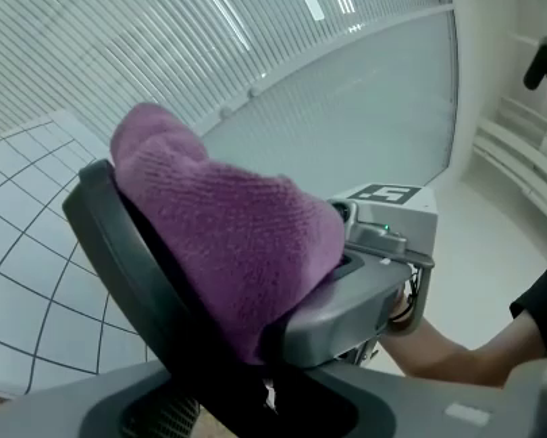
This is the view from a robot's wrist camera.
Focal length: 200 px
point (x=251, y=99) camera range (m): 0.634
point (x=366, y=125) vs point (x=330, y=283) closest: point (x=330, y=283)
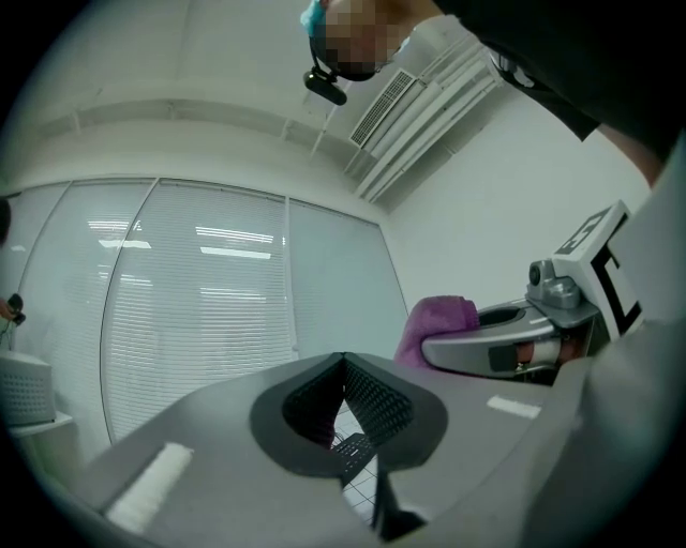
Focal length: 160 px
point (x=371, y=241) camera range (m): 1.733
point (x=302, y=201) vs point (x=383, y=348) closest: point (x=383, y=348)
